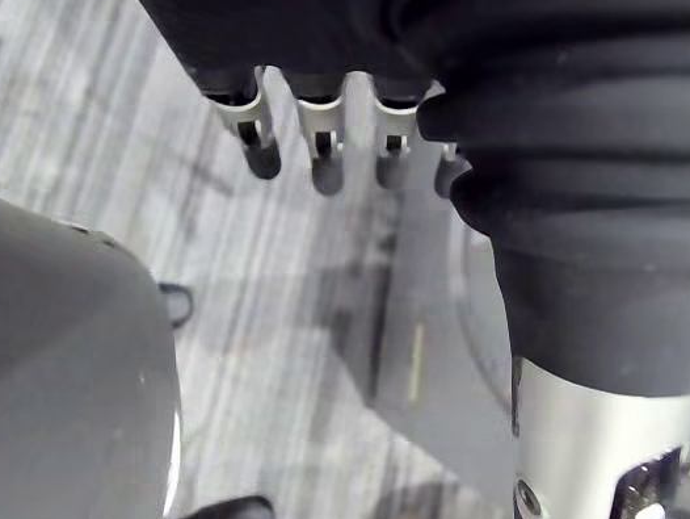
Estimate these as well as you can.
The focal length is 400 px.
The spot at (527, 59) or the spot at (186, 87): which one is nearer the camera? -> The spot at (527, 59)
distance camera the grey floor seen at (71, 83) -> 0.542 meters
Distance of the spot at (304, 66) from the lens? -> 0.098 meters
From this vantage point, how far off is the spot at (218, 204)? -> 0.567 meters
Tell me how far into the scene the spot at (332, 170) sits, measured from the camera. -> 0.175 meters
I'd like the distance from the camera to the spot at (209, 271). -> 0.550 meters
